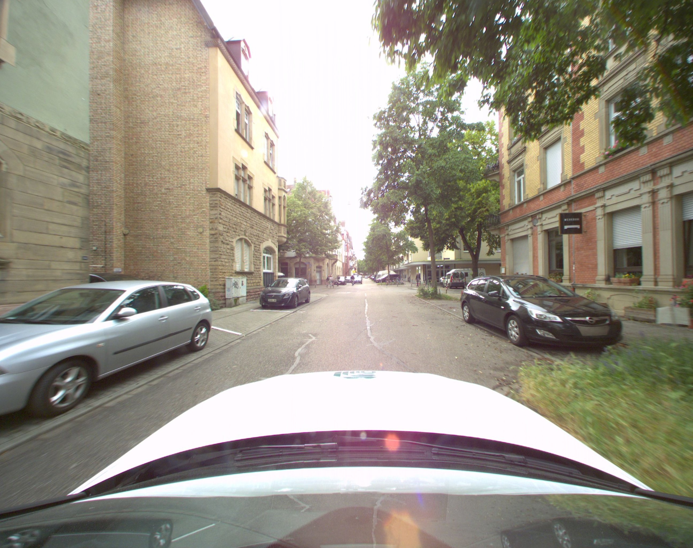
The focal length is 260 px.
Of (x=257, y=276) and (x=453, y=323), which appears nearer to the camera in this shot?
(x=453, y=323)

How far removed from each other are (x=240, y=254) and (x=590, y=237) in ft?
50.9

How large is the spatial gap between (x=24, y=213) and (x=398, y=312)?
33.4ft

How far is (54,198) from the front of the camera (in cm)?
559

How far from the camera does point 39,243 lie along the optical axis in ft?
17.6

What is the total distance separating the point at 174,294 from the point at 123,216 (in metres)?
10.2

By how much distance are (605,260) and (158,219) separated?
17991mm

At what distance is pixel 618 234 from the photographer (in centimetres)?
861

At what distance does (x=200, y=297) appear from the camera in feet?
18.3

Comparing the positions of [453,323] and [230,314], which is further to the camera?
[230,314]

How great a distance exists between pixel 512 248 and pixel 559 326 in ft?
38.8

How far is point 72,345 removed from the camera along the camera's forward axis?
2988 mm

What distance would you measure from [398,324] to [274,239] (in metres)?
13.7

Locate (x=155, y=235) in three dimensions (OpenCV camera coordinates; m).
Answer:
(-9.07, -1.69, 11.99)

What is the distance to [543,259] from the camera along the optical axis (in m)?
12.1

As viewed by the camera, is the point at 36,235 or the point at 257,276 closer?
the point at 36,235

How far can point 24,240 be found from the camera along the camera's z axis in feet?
16.8

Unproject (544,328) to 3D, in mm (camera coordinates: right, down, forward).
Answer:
(3643, 1049, 4892)

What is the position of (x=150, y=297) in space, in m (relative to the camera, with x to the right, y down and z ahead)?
(-3.50, 0.43, 4.53)

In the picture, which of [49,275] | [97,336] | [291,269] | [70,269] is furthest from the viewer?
[291,269]

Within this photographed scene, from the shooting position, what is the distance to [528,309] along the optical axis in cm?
522

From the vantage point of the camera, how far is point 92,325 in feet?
10.9

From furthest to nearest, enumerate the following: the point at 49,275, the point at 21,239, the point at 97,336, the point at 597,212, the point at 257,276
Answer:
the point at 257,276 → the point at 597,212 → the point at 49,275 → the point at 21,239 → the point at 97,336
